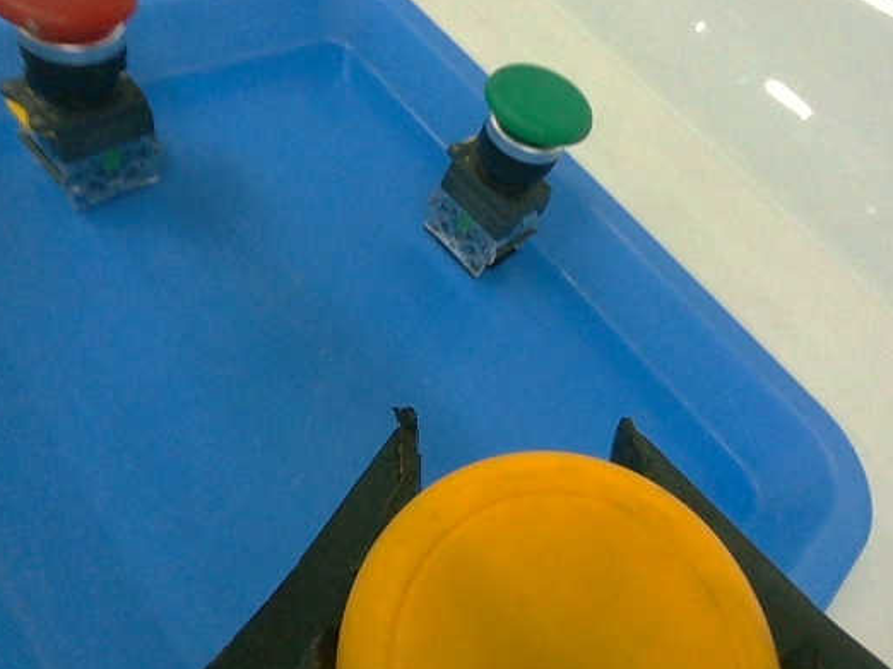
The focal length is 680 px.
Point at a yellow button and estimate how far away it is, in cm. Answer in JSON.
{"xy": [560, 589], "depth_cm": 6.1}
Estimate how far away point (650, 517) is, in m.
0.066
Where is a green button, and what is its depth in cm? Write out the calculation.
Location: (536, 108)
Opposite edges: (499, 68), (576, 145)
Span in pixels = sqrt((576 - 499)^2 + (145 - 68)^2) = 109 px
Real span: about 3.8 cm
Distance = focal length * real span / span in pixels = 680 * 3.8 / 109 = 23.7 cm
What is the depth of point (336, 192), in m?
0.279
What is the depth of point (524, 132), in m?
0.220
